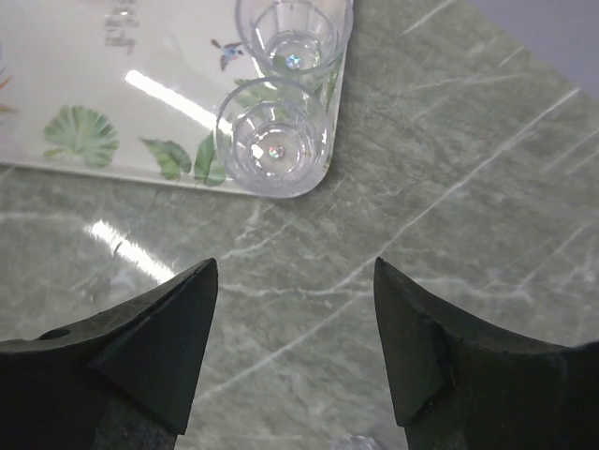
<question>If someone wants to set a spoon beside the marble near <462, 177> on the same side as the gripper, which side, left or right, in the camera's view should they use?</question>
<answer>left</answer>
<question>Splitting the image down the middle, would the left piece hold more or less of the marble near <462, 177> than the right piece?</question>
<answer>less</answer>
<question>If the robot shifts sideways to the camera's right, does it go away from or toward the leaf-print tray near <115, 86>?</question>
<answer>away from</answer>
